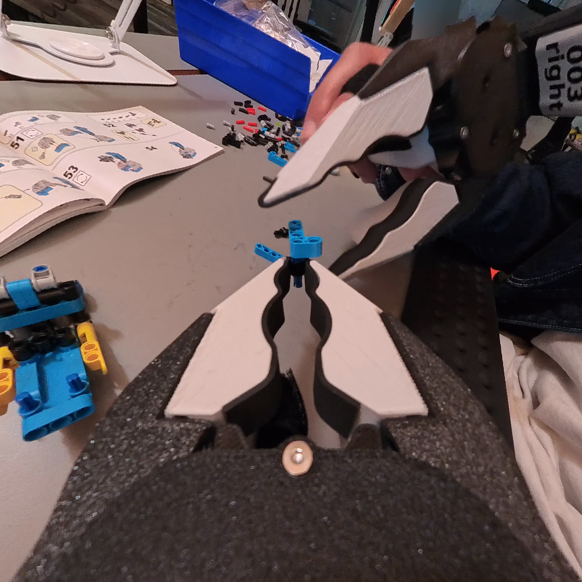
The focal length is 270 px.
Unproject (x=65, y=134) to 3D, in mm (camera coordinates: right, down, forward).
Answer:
(-208, -146, 253)

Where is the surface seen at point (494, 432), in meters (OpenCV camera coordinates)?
(0.046, 0.031, 0.059)

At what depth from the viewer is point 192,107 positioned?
1.345ft

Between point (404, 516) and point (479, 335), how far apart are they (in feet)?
0.860

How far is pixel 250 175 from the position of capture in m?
0.341

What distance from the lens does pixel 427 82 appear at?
12.5cm

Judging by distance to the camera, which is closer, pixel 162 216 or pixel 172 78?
pixel 162 216

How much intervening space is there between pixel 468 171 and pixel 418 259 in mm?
181

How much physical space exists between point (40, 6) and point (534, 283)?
122.87 inches

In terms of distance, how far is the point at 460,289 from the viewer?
28.8cm

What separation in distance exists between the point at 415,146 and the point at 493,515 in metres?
0.179

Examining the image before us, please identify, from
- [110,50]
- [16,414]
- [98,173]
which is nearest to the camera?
[16,414]

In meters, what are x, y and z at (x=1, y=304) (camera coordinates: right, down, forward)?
(-0.136, 0.006, 0.132)

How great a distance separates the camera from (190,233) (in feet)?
0.809

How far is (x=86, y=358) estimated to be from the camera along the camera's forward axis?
141mm

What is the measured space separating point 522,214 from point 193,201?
1.228 feet

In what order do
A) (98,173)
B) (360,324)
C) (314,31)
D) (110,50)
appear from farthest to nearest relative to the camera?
(314,31) → (110,50) → (98,173) → (360,324)

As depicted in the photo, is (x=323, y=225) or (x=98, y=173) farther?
(x=323, y=225)

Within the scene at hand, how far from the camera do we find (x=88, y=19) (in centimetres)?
223.7

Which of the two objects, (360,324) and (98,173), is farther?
(98,173)

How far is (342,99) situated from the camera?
151 mm

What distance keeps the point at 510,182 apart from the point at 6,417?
17.89 inches

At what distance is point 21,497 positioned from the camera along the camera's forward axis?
0.399 feet
